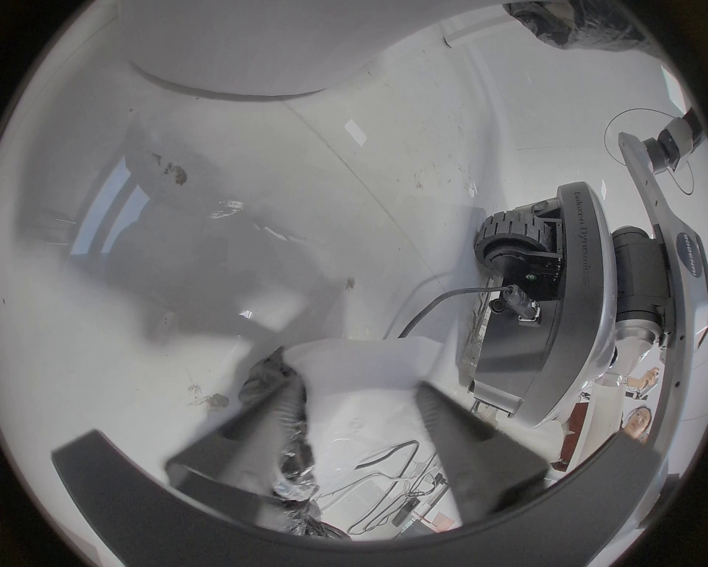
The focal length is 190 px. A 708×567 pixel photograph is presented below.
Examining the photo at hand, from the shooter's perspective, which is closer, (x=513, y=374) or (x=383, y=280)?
(x=383, y=280)

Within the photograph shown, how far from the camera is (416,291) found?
8.29 inches

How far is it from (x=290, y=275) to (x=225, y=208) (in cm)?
5.5

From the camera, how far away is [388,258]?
0.563ft

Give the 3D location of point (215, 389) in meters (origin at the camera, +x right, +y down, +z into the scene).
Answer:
(-0.086, 0.066, 0.093)

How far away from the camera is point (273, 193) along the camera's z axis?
10.2 cm

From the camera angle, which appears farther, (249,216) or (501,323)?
(501,323)

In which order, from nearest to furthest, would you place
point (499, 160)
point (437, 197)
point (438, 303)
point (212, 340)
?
point (212, 340) < point (437, 197) < point (438, 303) < point (499, 160)

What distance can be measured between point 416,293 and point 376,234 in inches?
3.63

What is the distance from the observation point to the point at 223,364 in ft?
0.315

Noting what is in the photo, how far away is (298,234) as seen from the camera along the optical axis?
0.116 metres

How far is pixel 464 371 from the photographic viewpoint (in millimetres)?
427

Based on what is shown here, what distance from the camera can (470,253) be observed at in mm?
310

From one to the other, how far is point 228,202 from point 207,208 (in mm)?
12

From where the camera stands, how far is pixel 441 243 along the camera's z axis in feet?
0.769

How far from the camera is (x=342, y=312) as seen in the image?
148mm

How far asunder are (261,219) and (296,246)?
0.027m

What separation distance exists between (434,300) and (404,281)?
0.264 ft

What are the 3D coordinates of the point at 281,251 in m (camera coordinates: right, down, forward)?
(-0.044, -0.019, 0.111)

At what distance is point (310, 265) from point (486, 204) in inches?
17.03

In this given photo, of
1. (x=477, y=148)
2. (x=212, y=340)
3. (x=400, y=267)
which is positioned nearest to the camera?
(x=212, y=340)

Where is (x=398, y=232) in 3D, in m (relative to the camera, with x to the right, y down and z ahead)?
(0.043, -0.049, 0.177)

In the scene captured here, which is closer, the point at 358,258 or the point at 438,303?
the point at 358,258
